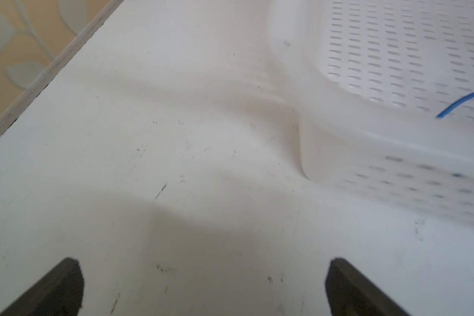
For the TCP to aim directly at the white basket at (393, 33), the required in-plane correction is 18 cm to the right and 6 cm up.
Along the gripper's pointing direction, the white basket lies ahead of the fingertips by 18 cm.
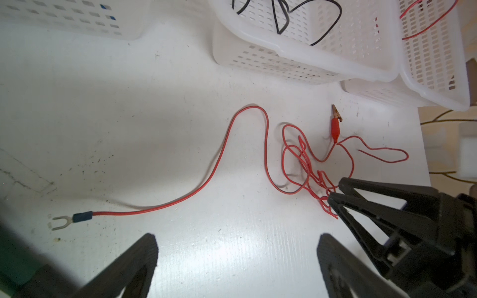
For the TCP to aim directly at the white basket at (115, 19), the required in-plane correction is 10 cm to the left and 12 cm up.
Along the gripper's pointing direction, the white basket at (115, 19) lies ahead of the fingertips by 11 cm.
